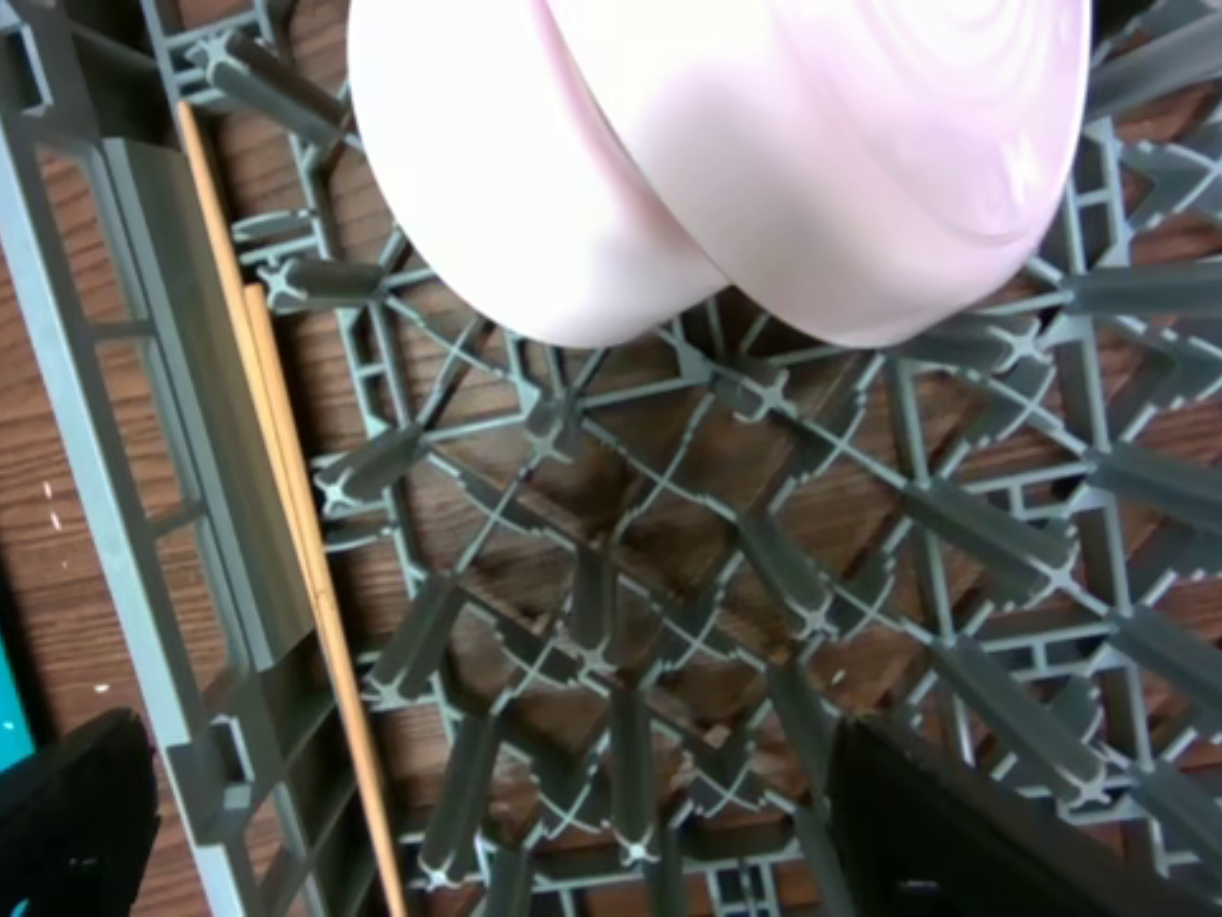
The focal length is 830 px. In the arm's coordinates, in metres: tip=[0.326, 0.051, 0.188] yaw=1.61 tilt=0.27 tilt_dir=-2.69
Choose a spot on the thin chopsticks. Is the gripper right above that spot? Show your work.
Thin chopsticks: at (299, 515)
Where the gripper would land: (554, 462)
Error right in the image ≈ -0.083 m
Error up in the image ≈ -0.018 m
Image right, in the arm's axes = (cos(yaw), sin(yaw)) = (cos(1.61), sin(1.61)) = (-0.039, 0.999)
Image up, in the arm's axes = (-sin(yaw), cos(yaw)) = (-0.999, -0.039)
Move = error right * image right + error up * image up = -0.083 * (-0.039, 0.999) + (-0.018) * (-0.999, -0.039) = (0.021, -0.082) m
Goal = tip + move = (0.326, 0.051) + (0.021, -0.082) = (0.347, -0.031) m
Length of the move = sqrt(0.021^2 + (-0.082)^2) = 0.085 m
Lined up (within 0.02 m)? 0.085 >= 0.02, so no
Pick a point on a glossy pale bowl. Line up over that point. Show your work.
Glossy pale bowl: at (703, 154)
Where the gripper would land: (554, 462)
Error right in the image ≈ 0.026 m
Error up in the image ≈ 0.073 m
Image right, in the arm's axes = (cos(yaw), sin(yaw)) = (cos(1.61), sin(1.61)) = (-0.039, 0.999)
Image up, in the arm's axes = (-sin(yaw), cos(yaw)) = (-0.999, -0.039)
Move = error right * image right + error up * image up = 0.026 * (-0.039, 0.999) + 0.073 * (-0.999, -0.039) = (-0.074, 0.023) m
Goal = tip + move = (0.326, 0.051) + (-0.074, 0.023) = (0.252, 0.074) m
Length of the move = sqrt((-0.074)^2 + 0.023^2) = 0.077 m
Lined up before moving (within 0.02 m)? 0.077 >= 0.02, so no
